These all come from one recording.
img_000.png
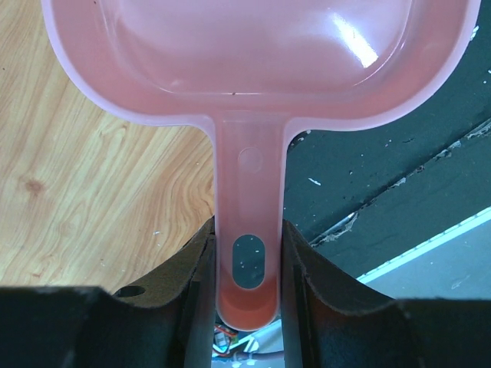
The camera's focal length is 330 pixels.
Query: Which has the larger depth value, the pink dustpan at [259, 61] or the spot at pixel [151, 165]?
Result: The spot at pixel [151, 165] lies farther out.
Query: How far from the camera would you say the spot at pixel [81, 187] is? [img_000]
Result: It's roughly 23.7 centimetres from the lens.
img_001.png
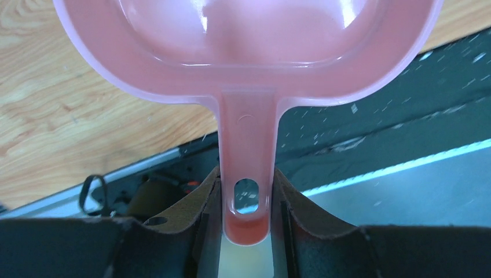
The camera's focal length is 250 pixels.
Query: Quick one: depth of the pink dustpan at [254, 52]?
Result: About 14.0 centimetres from the camera.
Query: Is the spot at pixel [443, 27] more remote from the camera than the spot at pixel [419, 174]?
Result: No.
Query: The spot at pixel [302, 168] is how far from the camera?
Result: Maybe 28.6 centimetres.
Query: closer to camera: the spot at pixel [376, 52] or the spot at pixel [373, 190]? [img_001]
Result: Should be the spot at pixel [376, 52].
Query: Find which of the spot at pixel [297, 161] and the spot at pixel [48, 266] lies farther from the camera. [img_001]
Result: The spot at pixel [297, 161] is more distant.
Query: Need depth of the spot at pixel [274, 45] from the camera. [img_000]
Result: The spot at pixel [274, 45] sits about 13.0 centimetres away.
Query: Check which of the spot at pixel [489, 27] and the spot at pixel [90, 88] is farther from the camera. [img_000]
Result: The spot at pixel [489, 27] is the farther one.
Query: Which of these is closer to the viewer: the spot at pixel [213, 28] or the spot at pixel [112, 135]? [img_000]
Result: The spot at pixel [213, 28] is in front.
